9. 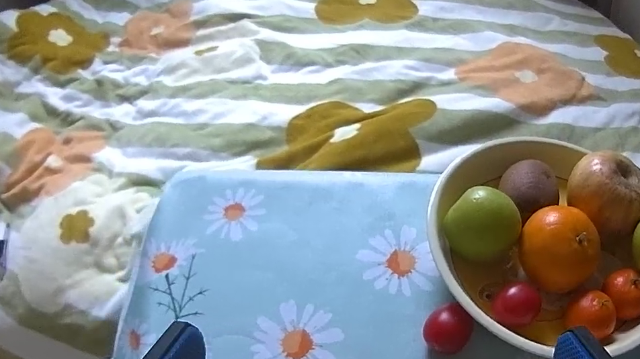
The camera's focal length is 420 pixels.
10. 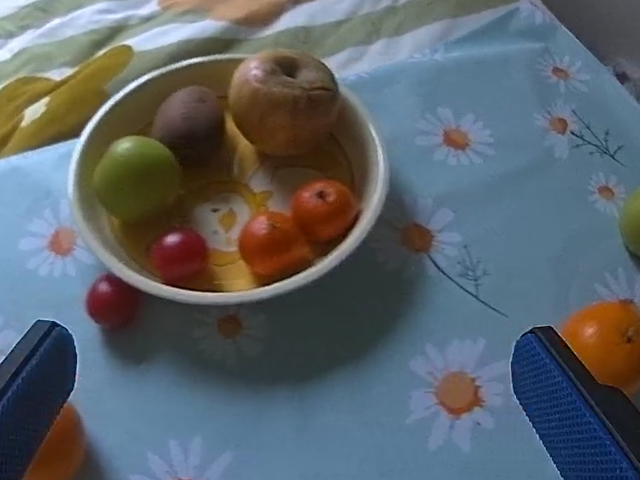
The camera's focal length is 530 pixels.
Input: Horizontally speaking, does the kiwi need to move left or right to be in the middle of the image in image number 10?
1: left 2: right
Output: 2
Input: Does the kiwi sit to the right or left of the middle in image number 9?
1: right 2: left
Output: 1
